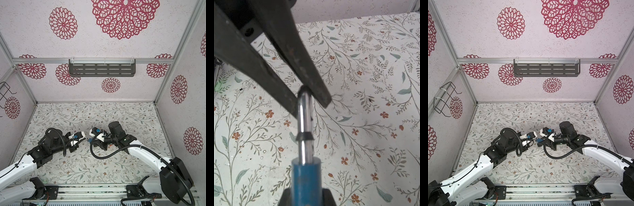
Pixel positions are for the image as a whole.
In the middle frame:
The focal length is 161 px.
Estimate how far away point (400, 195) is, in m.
0.260
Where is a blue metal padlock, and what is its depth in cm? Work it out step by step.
Pixel: (305, 173)
Edge pixels: (292, 171), (321, 170)
Span in pixels = √((321 − 292)² + (171 − 170)²) = 29 px
Actual span ≈ 1.3 cm
Distance from the camera = focal length × actual span / span in pixels = 161 × 1.3 / 29 = 7.2 cm
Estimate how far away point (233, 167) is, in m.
0.287
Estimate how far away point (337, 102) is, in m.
0.368
